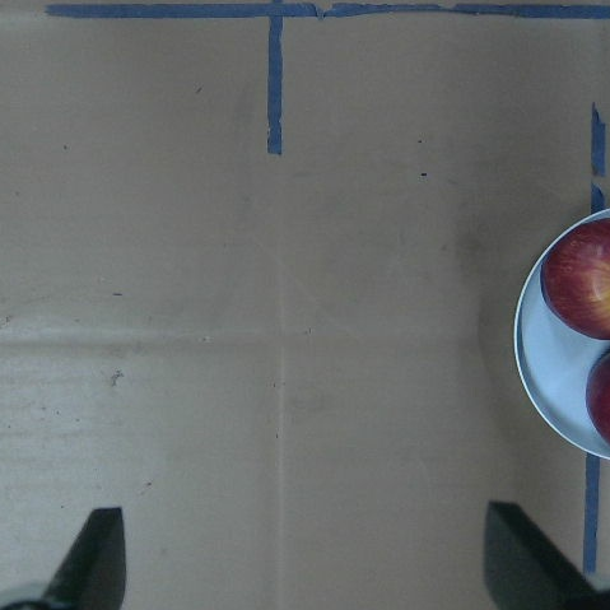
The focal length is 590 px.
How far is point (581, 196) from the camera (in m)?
0.425
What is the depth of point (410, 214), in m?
0.425
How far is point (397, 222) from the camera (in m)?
0.425
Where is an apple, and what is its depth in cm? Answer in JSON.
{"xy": [601, 273], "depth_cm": 35.8}
